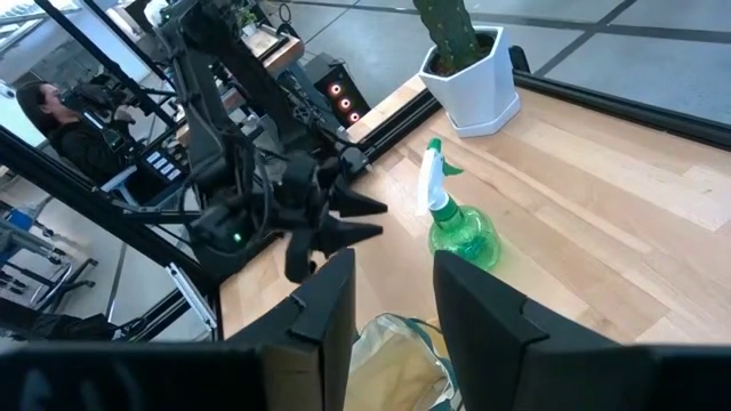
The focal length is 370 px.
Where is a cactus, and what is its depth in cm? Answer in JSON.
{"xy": [446, 16], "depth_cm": 53.8}
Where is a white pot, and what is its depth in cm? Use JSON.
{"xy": [475, 95], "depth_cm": 58.4}
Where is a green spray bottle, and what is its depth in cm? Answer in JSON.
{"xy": [463, 234], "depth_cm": 45.9}
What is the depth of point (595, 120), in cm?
54.0
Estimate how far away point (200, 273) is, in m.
0.750
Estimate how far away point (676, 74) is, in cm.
157.5
